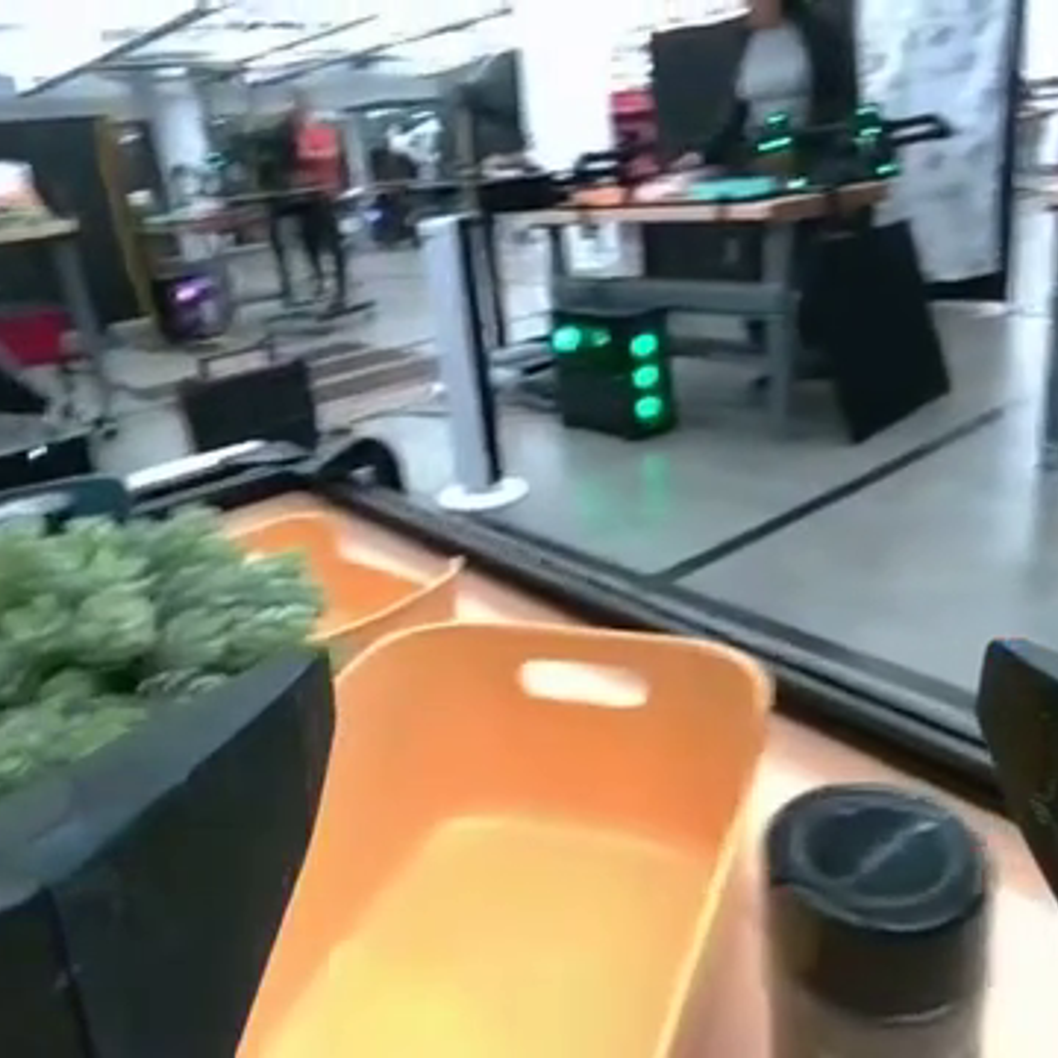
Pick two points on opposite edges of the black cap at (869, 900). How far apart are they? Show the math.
Actual size: about 3.8 cm
Endpoints: (771, 900), (985, 900)
Size in the image = 985 - 771 = 214 px
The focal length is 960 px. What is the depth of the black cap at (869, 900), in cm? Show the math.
Distance = focal length * actual size / size in the image = 960 * 3.8 / 214 = 17.0 cm
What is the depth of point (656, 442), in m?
3.631
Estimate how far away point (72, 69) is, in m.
4.508
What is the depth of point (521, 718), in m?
0.352
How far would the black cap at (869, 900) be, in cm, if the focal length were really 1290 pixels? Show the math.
Distance = focal length * actual size / size in the image = 1290 * 3.8 / 214 = 22.9 cm
